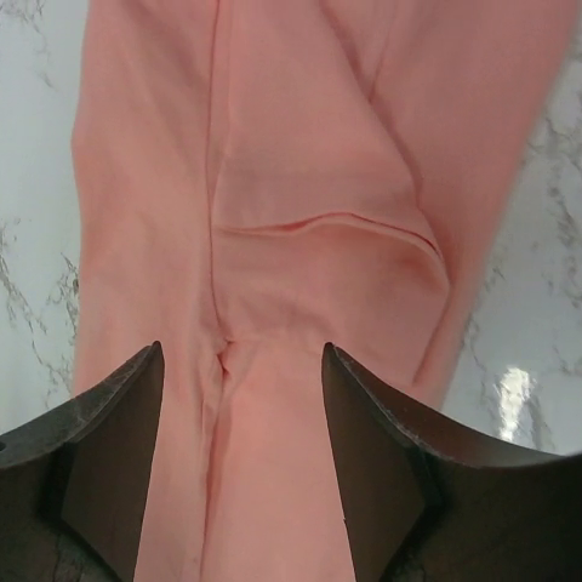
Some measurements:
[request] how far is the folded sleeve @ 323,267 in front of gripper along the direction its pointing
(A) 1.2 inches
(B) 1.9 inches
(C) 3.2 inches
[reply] C
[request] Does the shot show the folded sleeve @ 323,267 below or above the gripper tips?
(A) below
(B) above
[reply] B
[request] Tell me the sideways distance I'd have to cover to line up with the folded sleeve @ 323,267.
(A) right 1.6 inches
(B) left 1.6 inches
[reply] A
